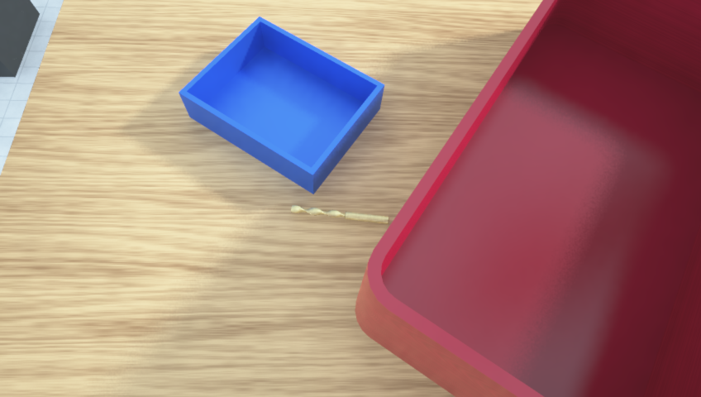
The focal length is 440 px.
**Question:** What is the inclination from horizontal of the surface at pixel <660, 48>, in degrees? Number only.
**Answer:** 90

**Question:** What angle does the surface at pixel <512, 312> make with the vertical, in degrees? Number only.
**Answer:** 90

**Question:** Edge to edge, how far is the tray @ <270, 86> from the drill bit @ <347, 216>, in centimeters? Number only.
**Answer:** 1.3

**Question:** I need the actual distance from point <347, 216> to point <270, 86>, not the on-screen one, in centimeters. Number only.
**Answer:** 14.4

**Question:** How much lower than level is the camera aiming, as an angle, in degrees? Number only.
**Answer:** 65

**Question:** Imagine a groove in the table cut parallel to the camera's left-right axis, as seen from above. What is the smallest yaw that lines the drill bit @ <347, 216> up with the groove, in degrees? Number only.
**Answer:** 6

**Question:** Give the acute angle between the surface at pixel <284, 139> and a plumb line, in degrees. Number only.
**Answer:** 90

